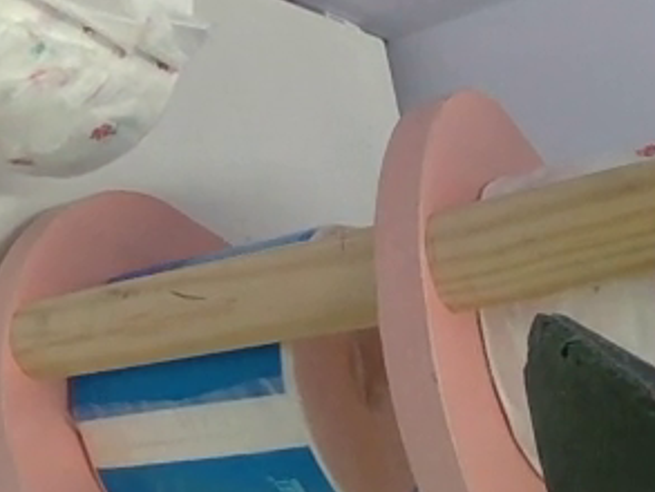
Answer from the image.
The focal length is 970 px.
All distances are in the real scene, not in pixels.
the spot at pixel (542, 396) distance from the spot at pixel (517, 450): 0.156 metres
the spot at pixel (600, 434) distance from viewpoint: 0.118 metres
lens-to-spot at pixel (542, 396) distance: 0.144 metres
the spot at pixel (517, 450) depth: 0.293 metres
the spot at pixel (600, 434) / the spot at pixel (112, 423) distance: 0.274 metres
the spot at pixel (401, 235) observed depth: 0.282 metres
